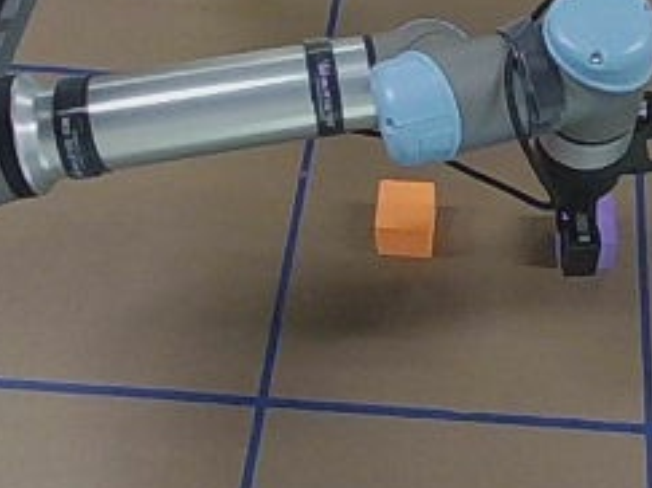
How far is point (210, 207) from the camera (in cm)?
115.1
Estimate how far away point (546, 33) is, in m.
0.662
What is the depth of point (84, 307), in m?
1.083
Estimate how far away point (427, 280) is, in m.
1.098
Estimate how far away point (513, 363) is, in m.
1.046
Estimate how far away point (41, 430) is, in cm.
100.4
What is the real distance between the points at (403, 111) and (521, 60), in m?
0.085
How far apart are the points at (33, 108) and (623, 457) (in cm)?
64.5
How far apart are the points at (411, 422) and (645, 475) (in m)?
0.238
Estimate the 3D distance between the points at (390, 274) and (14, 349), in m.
0.406
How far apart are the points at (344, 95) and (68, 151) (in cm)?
20.8
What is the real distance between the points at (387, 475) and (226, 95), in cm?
44.9
